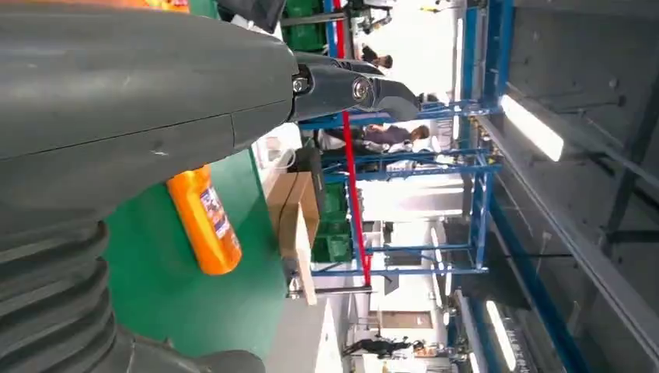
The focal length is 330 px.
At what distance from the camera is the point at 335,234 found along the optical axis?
2.92 metres

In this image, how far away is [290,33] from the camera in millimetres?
2219
